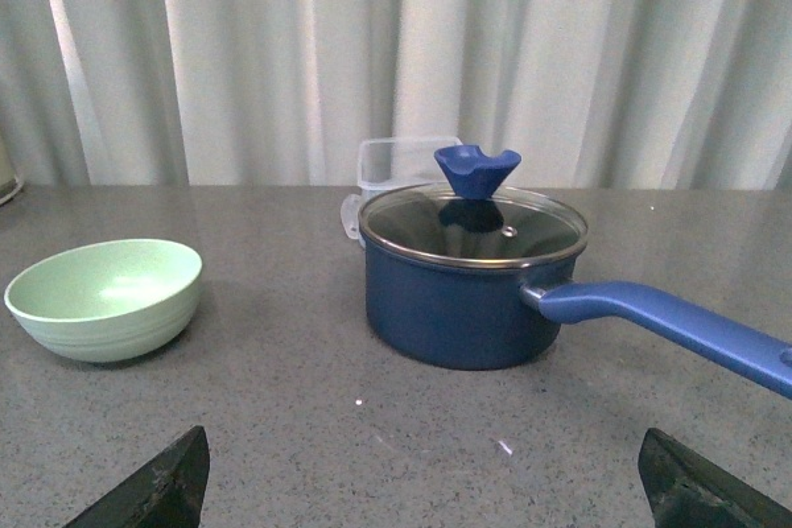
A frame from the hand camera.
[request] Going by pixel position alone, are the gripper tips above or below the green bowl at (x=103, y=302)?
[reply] below
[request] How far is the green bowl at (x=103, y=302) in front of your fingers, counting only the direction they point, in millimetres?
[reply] approximately 311 millimetres
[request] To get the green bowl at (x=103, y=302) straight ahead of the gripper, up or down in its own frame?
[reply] down
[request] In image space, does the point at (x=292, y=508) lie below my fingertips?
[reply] yes
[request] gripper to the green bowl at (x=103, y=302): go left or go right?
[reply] left
